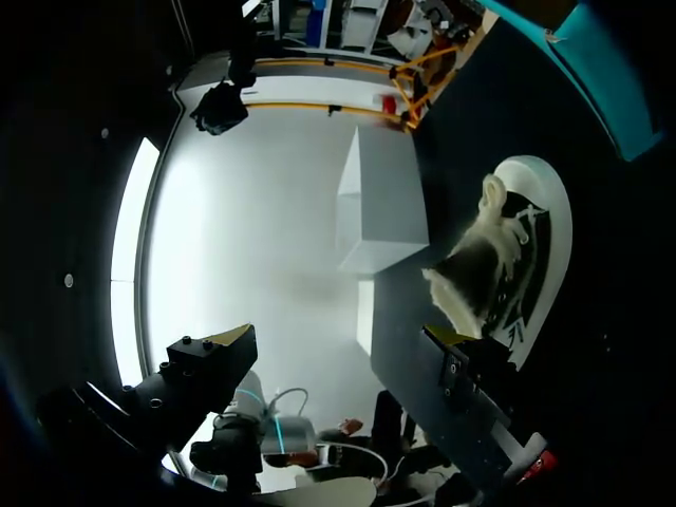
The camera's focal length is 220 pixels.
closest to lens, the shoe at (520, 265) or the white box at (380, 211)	The shoe
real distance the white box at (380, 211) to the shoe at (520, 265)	29.9 cm
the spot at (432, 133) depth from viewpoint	39.2 cm
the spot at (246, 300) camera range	151.7 cm
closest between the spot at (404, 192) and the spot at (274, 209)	The spot at (404, 192)
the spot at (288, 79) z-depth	166.4 cm
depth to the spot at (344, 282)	164.1 cm
